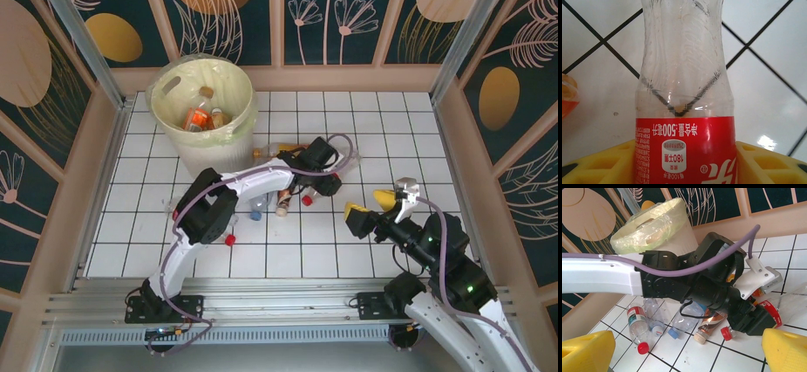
the bin located at (657, 230) alignment move from the gripper's centerline - 7.1 centimetres to the left, 1.7 centimetres up
remaining stroke from the fingertips to the brown-labelled bottle located at (709, 322) - 24.4 centimetres
side offset from the fingertips to the brown-labelled bottle located at (709, 322) - 6.3 centimetres to the right
end effector advance needed to reach the bin located at (657, 230) - 33.7 centimetres
